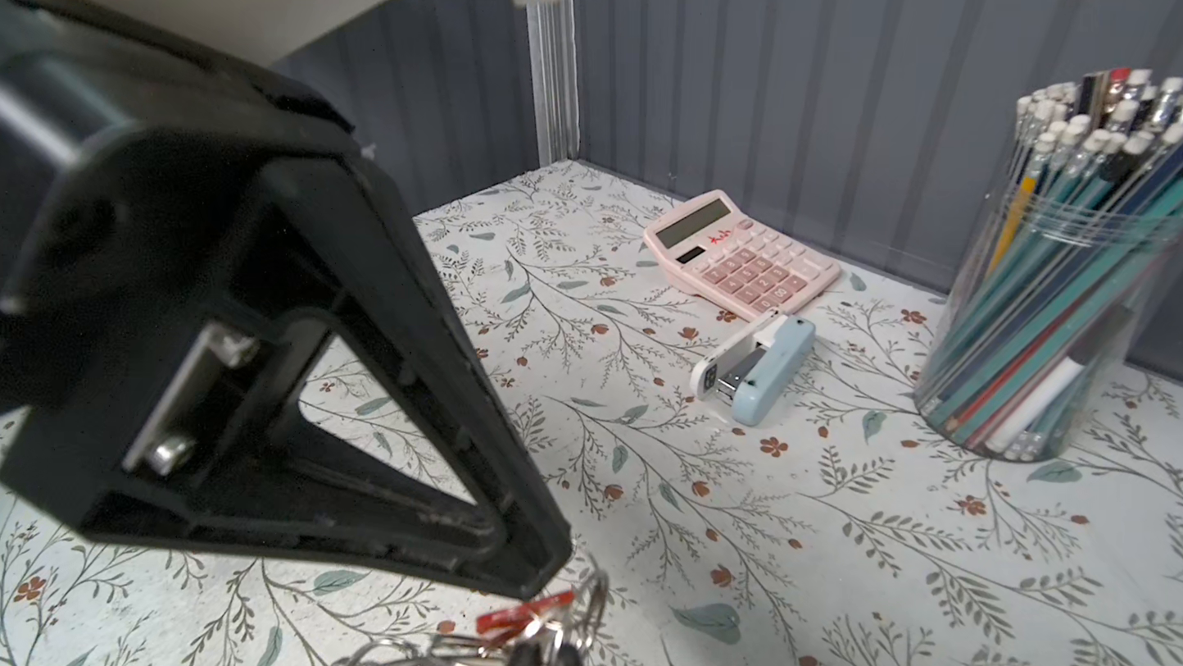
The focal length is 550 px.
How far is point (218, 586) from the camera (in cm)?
31.8
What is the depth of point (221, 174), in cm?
6.8
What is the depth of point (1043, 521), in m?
0.30
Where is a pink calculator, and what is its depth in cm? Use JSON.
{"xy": [731, 260], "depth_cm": 49.6}
